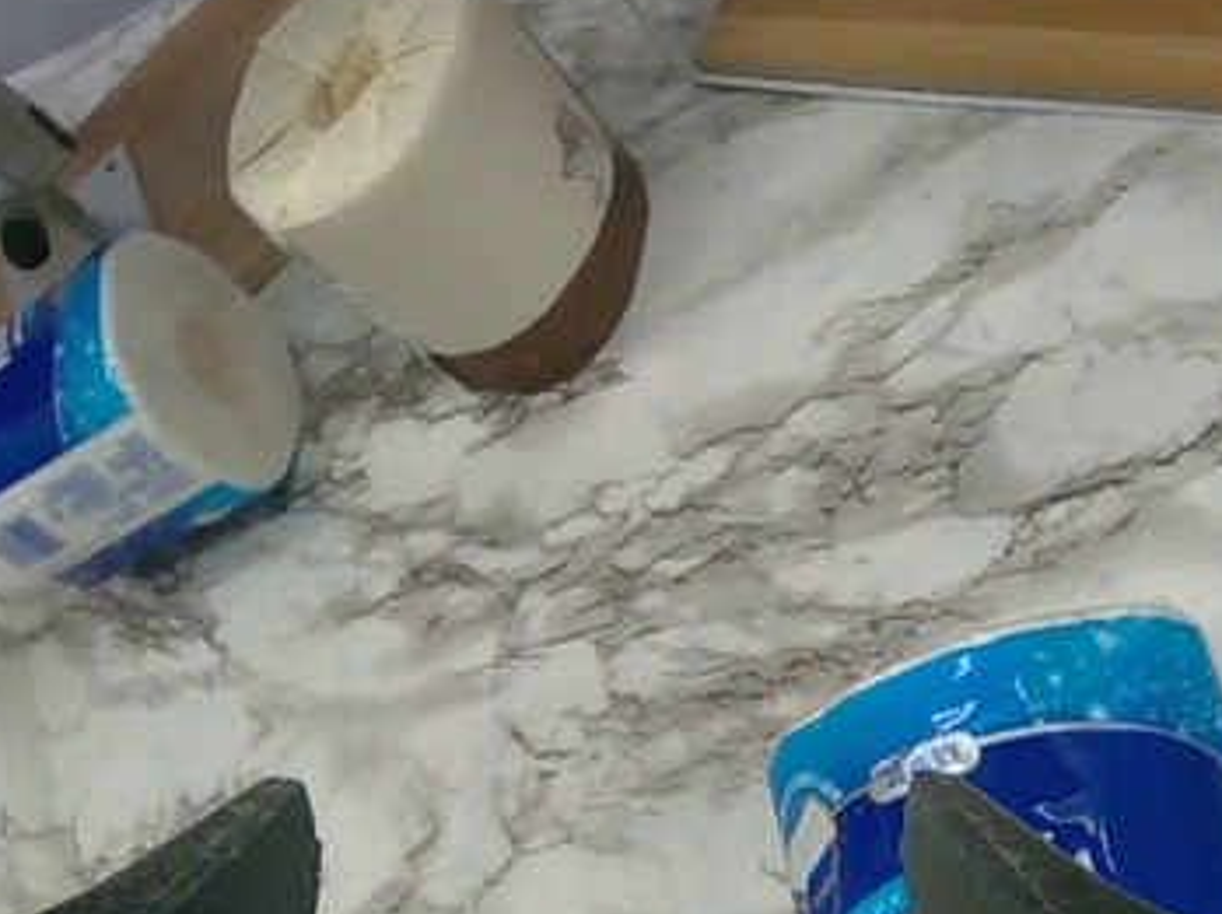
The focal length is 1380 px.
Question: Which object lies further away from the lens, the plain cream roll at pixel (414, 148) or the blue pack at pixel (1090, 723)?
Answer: The plain cream roll.

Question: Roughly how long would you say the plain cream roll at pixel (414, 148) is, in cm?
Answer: 15.8 centimetres.

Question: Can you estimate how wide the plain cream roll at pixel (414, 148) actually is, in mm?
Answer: 105 millimetres.

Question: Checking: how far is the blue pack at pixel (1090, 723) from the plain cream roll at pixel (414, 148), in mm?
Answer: 283 millimetres.

